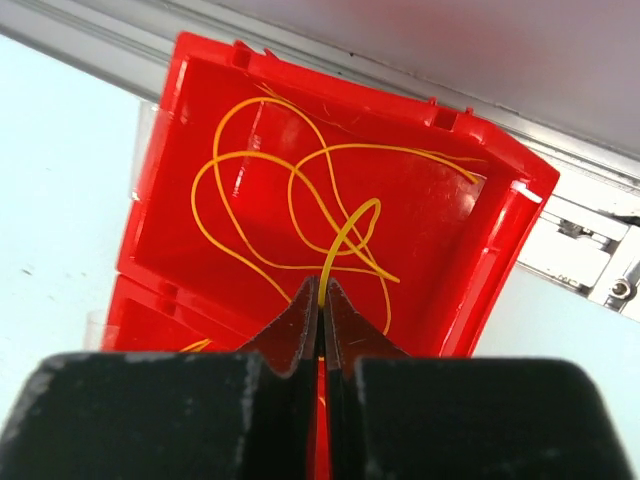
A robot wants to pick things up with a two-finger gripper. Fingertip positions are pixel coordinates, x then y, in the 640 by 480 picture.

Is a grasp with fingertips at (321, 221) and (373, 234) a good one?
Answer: Yes

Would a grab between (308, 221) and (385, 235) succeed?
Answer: Yes

